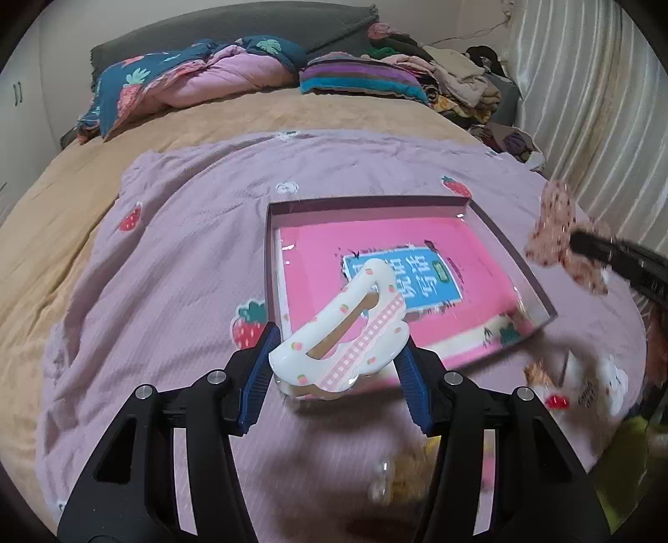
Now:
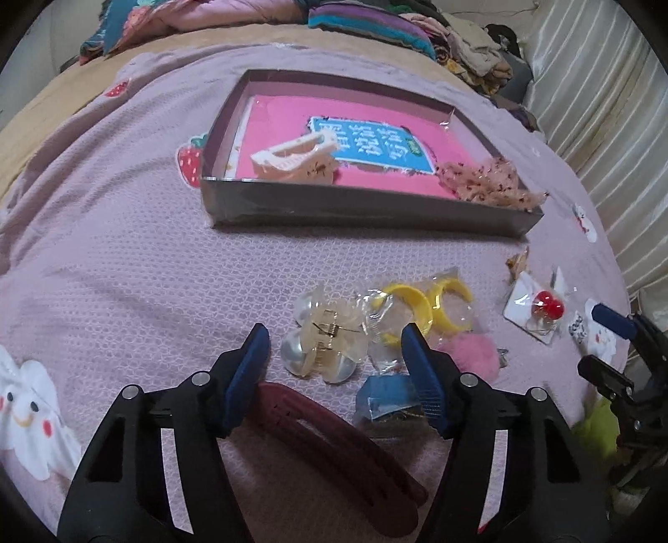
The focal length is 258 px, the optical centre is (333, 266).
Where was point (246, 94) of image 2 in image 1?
[272, 232]
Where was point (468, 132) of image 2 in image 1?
[485, 227]
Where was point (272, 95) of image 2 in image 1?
[297, 226]
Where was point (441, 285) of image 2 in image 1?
hidden
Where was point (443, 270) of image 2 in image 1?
hidden
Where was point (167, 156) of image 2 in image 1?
[222, 339]
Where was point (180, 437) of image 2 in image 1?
on the gripper
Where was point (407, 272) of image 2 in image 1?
hidden
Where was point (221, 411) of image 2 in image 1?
on the gripper
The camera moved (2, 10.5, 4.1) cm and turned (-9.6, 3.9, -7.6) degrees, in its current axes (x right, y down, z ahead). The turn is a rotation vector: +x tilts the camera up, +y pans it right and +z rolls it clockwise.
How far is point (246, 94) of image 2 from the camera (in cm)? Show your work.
Same point in image 1: (272, 232)
Lens distortion: too large to triangulate
Depth: about 23.9 cm
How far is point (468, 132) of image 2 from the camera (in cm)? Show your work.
Same point in image 1: (485, 227)
Lens distortion: too large to triangulate
Depth: about 29.3 cm
